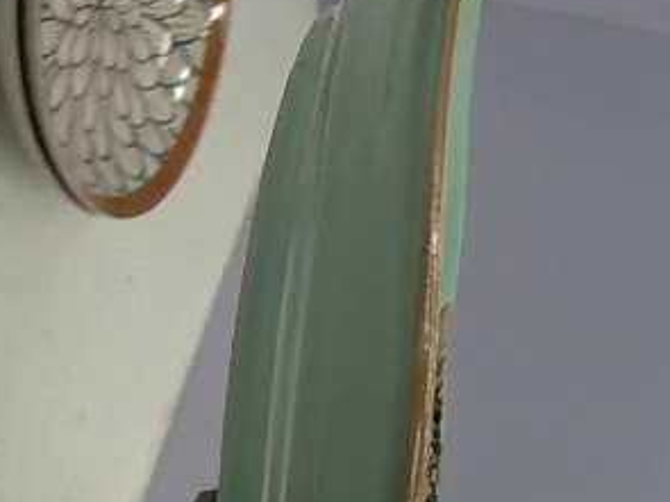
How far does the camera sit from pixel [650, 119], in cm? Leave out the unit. 80.5
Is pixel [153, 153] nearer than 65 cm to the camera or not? Yes.
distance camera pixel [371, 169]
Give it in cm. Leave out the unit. 8.4
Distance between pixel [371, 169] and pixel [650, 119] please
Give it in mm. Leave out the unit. 777
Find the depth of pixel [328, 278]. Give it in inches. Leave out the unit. 3.3
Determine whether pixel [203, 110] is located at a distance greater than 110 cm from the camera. No.
